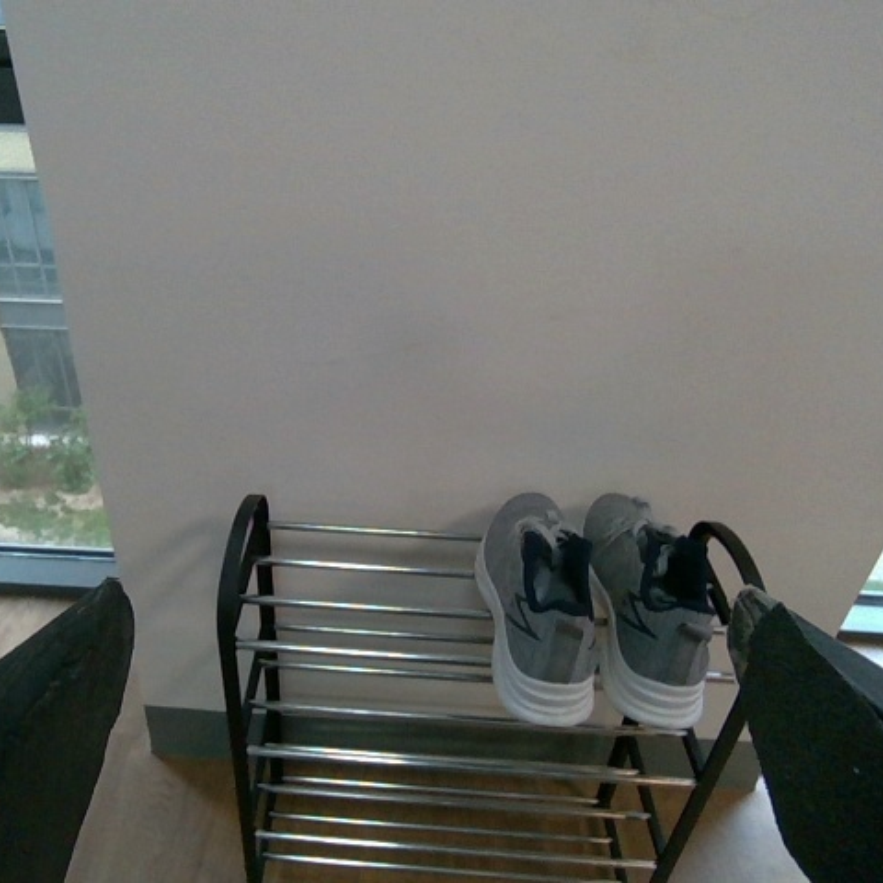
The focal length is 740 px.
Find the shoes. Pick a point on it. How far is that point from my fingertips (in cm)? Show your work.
Where the fingertips would meet: at (423, 607), depth ≈ 10.2 cm
Shoes: at (541, 617), depth ≈ 56.8 cm
Forward = object depth − fingertip depth = 56.8 − 10.2 = 46.6 cm
Right of the fingertips ≈ 13.3 cm
Down from the fingertips ≈ 10.6 cm
Total distance = √(forward² + right² + down²) = √(46.6² + 13.3² + 10.6²) = 49.6 cm
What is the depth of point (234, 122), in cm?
57.8
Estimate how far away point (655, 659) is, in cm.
56.2
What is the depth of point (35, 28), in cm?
54.9
